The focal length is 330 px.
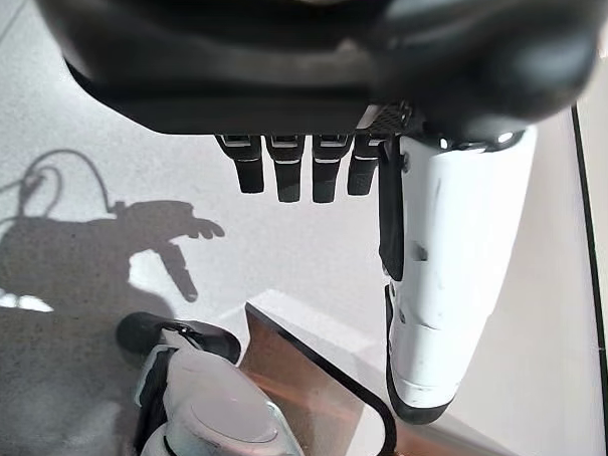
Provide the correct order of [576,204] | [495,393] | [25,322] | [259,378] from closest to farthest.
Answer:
[25,322] → [259,378] → [495,393] → [576,204]

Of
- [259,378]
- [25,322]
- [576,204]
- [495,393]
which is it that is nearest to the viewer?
[25,322]

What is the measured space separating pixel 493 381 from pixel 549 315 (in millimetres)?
480

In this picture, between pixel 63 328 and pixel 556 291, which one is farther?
pixel 556 291

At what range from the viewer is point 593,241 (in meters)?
1.53

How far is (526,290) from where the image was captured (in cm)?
120.8

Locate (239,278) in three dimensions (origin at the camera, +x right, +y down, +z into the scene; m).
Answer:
(-0.111, 0.087, 0.561)

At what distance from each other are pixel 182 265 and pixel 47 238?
0.17 metres

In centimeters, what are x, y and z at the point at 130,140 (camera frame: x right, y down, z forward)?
(-26.3, -13.4, 49.2)

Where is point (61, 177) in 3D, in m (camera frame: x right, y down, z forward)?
(-0.328, -0.069, 0.442)

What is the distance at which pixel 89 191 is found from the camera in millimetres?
456

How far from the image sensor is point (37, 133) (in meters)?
0.43

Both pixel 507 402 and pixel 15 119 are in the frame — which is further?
pixel 507 402

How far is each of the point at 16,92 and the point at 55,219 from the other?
17.6 cm

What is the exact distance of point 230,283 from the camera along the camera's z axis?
0.55m

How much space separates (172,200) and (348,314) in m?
0.42

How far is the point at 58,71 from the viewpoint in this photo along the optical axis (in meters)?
0.46

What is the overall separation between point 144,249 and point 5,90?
0.27 meters

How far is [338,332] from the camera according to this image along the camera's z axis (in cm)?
66.9

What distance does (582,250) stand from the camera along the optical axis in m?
1.54

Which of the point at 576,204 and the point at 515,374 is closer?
the point at 515,374

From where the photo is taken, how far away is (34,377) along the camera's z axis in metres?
0.40

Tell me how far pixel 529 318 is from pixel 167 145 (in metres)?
1.32
